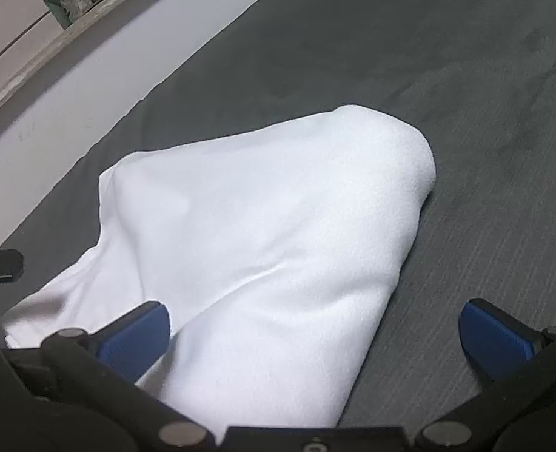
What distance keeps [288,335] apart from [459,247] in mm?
79

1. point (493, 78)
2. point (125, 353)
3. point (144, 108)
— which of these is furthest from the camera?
point (144, 108)

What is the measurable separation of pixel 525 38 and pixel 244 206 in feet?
0.688

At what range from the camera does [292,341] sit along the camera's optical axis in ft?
0.455

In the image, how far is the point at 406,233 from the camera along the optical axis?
0.546 feet

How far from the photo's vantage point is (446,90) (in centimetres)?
25.1

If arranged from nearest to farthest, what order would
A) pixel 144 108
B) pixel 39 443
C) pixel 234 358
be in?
1. pixel 39 443
2. pixel 234 358
3. pixel 144 108

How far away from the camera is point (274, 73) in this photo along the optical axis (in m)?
0.413

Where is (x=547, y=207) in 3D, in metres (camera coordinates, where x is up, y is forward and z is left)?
(0.006, 0.157, -0.106)

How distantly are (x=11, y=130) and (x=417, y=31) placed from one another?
531 mm

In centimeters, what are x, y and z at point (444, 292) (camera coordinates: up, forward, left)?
(-2.5, 15.9, -6.1)

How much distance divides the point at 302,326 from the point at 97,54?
58.8cm

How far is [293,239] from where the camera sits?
16.2 centimetres

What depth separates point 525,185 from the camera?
0.170 metres

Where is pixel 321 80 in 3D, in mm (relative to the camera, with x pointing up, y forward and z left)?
(116, 349, -34)

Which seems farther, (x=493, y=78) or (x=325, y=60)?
(x=325, y=60)

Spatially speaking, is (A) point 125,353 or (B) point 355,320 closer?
(A) point 125,353

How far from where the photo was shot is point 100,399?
0.070 meters

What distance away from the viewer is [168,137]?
0.444m

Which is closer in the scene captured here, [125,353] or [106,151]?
[125,353]

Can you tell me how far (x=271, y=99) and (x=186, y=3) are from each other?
0.387 meters

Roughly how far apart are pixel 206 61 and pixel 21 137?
0.926 feet

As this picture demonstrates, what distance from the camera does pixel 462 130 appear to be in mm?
218
